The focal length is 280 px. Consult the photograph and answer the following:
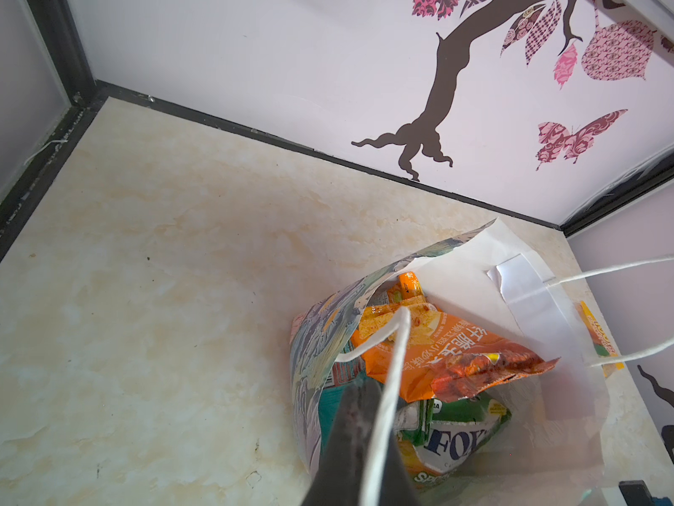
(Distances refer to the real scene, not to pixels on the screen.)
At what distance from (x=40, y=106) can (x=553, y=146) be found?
95.2cm

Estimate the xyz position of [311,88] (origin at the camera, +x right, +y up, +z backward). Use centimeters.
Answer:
(-4.3, 27.6, -50.1)

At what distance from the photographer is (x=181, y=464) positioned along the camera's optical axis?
12.18 inches

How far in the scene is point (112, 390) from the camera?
12.50 inches

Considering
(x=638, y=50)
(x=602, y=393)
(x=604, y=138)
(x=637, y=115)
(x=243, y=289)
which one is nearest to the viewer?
(x=602, y=393)

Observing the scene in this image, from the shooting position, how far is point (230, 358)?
0.36 metres

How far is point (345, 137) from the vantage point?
1.914ft

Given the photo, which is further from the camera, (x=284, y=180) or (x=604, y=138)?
(x=604, y=138)

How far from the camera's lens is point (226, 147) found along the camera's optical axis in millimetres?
503

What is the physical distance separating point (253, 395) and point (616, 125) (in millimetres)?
858

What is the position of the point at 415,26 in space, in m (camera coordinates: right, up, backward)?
(0.126, 0.334, -0.423)

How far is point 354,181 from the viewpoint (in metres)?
0.58

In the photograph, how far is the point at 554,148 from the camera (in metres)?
0.62

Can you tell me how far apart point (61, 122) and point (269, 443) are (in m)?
0.55

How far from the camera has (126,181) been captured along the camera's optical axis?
16.48 inches

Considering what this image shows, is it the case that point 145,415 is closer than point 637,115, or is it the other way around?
point 145,415

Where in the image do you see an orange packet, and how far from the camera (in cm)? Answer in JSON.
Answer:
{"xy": [443, 350], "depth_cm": 21.5}

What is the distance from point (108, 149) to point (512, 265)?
54.3cm

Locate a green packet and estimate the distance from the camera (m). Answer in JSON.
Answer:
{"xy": [461, 421], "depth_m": 0.218}
